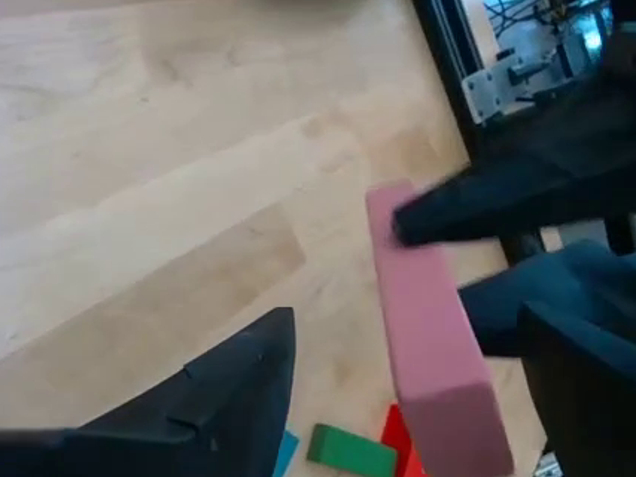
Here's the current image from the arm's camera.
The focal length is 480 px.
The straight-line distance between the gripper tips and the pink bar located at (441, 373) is 4 centimetres.
